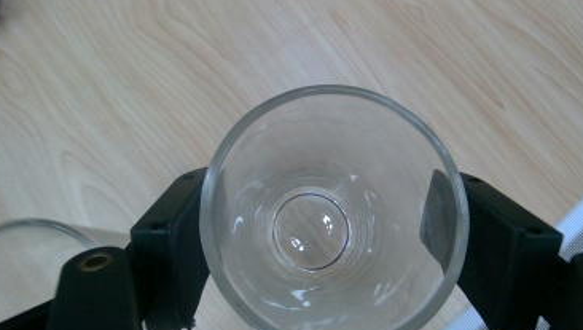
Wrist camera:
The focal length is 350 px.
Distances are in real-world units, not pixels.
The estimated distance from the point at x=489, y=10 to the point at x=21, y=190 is 0.380 m.
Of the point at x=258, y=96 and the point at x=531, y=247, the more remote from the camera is the point at x=258, y=96.
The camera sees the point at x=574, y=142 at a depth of 0.266 m.
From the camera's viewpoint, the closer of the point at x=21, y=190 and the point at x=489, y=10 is the point at x=21, y=190.
